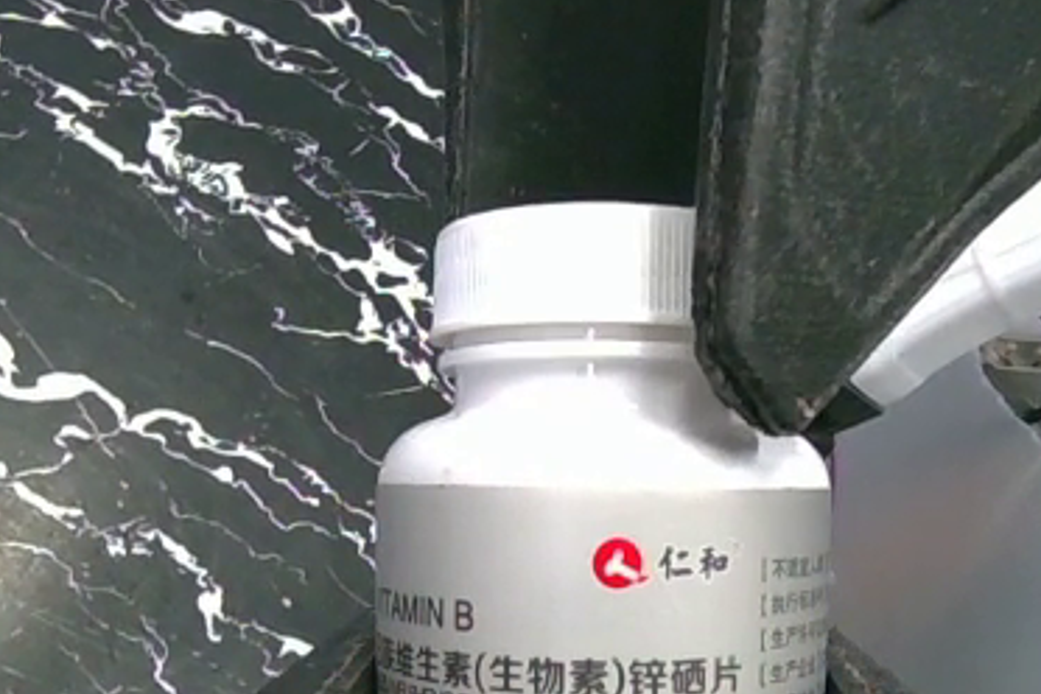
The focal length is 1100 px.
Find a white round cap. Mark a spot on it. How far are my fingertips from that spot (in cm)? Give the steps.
Where the fingertips would meet: at (600, 641), depth ~ 14.9 cm
White round cap: at (589, 261), depth ~ 10.8 cm
Forward = object depth - fingertip depth = 10.8 - 14.9 = -4.1 cm
Right of the fingertips ~ -0.1 cm
Down from the fingertips ~ -4.2 cm
Total distance = sqrt(forward**2 + right**2 + down**2) = sqrt((-4.1)**2 + (-0.1)**2 + (-4.2)**2) = 5.9 cm
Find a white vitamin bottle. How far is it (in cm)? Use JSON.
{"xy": [600, 555], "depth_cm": 10.2}
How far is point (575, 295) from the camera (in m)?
0.108
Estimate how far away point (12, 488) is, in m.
0.407
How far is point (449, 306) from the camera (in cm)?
11.5
